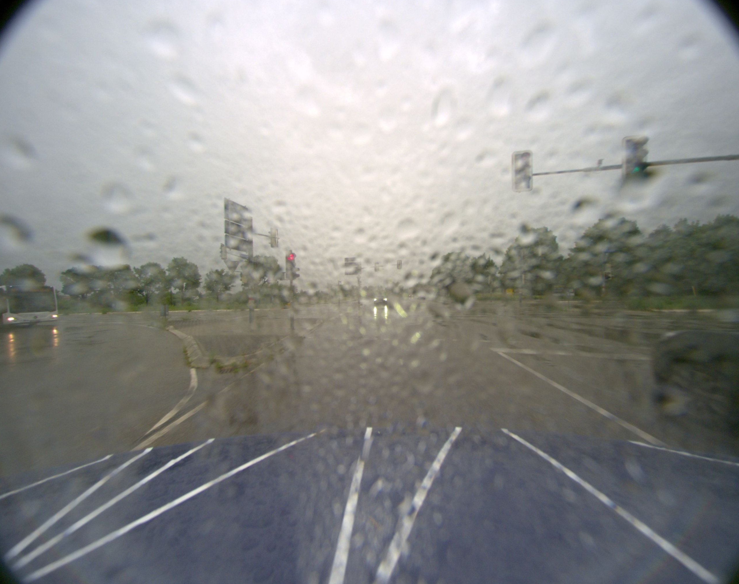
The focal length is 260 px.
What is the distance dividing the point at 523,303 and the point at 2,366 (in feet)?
125

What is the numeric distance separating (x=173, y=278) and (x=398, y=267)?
4210cm

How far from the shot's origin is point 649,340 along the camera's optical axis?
8340mm

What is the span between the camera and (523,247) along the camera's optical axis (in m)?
43.6

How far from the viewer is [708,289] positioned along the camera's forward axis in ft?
118

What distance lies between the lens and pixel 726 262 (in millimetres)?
32678

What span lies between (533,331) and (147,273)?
6708 cm

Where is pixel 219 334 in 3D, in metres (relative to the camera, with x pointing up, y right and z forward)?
(-1.87, -6.65, 11.62)

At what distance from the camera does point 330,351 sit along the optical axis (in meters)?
7.60

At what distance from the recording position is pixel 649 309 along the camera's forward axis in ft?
58.9

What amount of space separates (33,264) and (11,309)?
70398 mm

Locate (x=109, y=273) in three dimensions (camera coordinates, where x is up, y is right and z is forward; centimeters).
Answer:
(374, -5310, 5389)

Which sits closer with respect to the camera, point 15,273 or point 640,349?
point 640,349

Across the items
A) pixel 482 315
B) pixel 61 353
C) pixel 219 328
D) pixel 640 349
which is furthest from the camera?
pixel 482 315

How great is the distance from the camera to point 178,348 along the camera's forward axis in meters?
8.78

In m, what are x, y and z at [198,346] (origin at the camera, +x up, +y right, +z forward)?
(-1.72, -5.40, 8.29)

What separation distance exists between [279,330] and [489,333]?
29.7ft

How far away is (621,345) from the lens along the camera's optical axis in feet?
25.4

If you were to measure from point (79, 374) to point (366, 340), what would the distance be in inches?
290

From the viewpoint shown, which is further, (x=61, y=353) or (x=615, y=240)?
(x=615, y=240)

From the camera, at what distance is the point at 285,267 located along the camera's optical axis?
11068 millimetres

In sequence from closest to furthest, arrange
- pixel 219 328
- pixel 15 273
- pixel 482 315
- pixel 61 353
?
pixel 61 353
pixel 219 328
pixel 482 315
pixel 15 273

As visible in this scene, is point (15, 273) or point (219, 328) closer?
point (219, 328)
